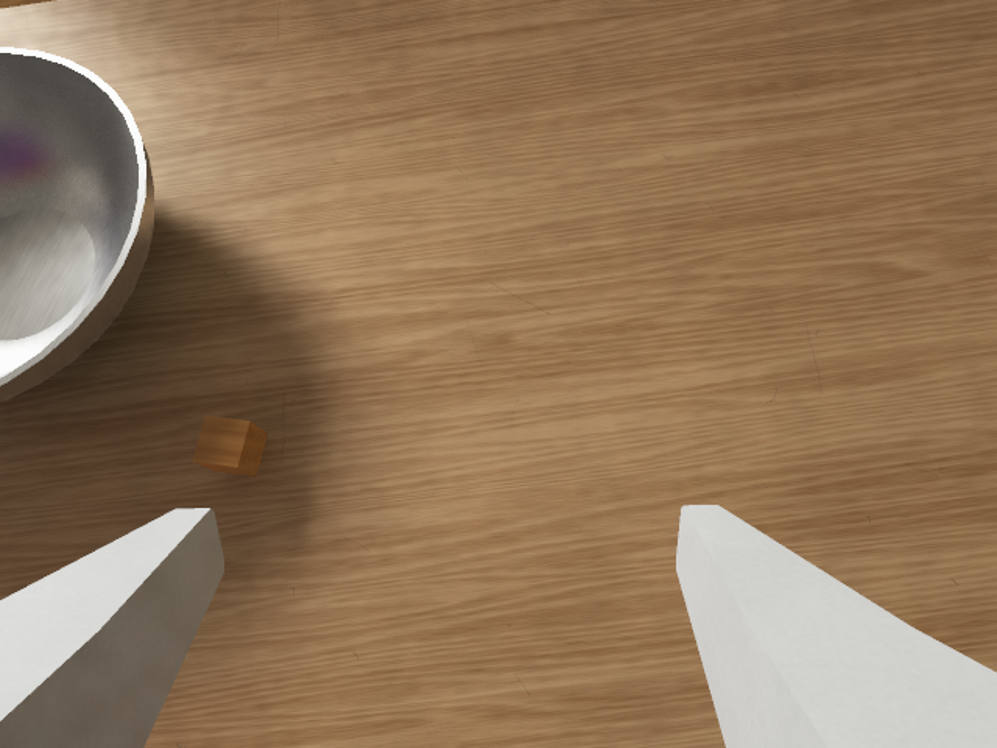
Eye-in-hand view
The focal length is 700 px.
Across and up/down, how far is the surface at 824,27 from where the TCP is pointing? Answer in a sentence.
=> The sideways and vertical offset from the gripper's axis to the surface at 824,27 is 16.5 cm right and 9.0 cm up.
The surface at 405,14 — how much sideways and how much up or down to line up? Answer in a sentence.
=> Centering the claw on the surface at 405,14 means moving it 4.3 cm left and 9.8 cm up.
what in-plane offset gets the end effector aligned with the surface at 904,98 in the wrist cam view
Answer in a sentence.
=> To center the surface at 904,98 on the tool axis, the gripper moves 19.4 cm right and 5.8 cm up.
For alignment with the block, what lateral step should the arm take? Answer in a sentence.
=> The lateral shift required before the jaws line up with the block is 9.8 cm left.
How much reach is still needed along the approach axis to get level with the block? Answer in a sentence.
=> The axial distance from the jaws to the block is 14.6 cm.
